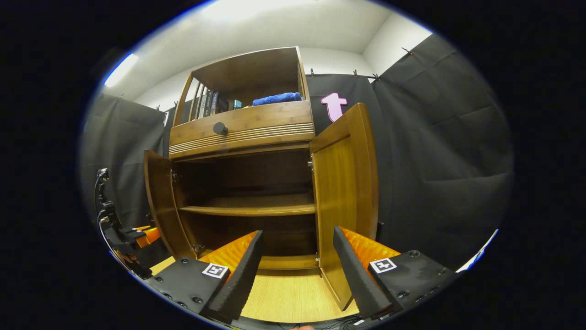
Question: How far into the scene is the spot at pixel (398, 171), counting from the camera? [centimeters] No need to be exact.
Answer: About 87 centimetres.

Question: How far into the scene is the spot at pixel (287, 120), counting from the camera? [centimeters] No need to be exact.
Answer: About 44 centimetres.

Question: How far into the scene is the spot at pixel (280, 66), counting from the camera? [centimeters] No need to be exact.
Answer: About 60 centimetres.

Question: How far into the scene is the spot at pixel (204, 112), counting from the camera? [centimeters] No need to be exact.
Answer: About 64 centimetres.

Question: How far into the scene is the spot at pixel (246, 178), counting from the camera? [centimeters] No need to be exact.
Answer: About 79 centimetres.

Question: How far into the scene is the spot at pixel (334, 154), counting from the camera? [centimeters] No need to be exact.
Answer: About 25 centimetres.

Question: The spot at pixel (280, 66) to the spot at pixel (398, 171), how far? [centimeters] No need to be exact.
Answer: About 109 centimetres.

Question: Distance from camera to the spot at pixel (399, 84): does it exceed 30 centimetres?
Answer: Yep.

